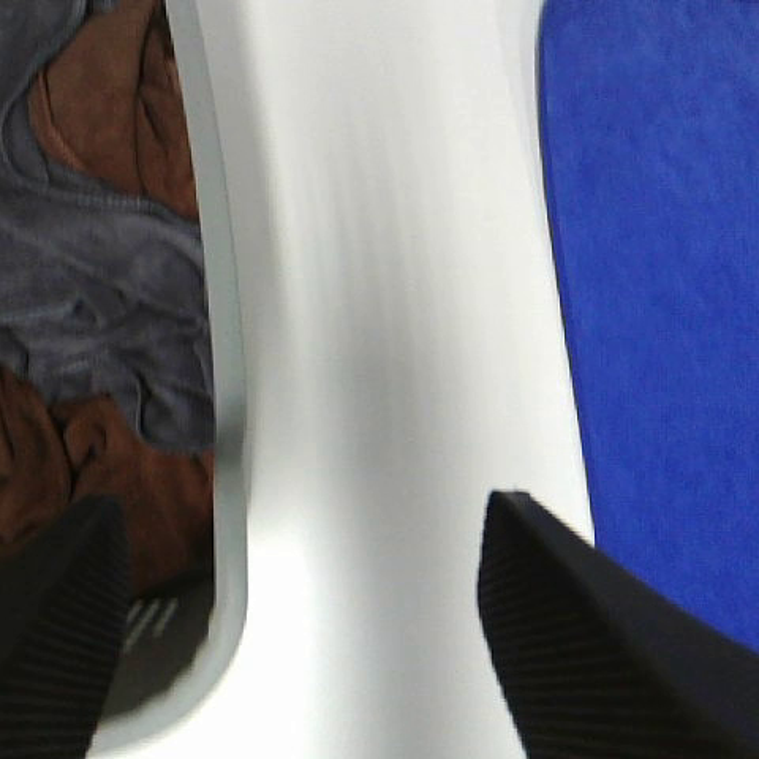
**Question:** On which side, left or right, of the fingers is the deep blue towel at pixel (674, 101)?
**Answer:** right

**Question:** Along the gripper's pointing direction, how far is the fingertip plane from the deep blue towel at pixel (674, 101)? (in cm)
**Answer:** 35.3

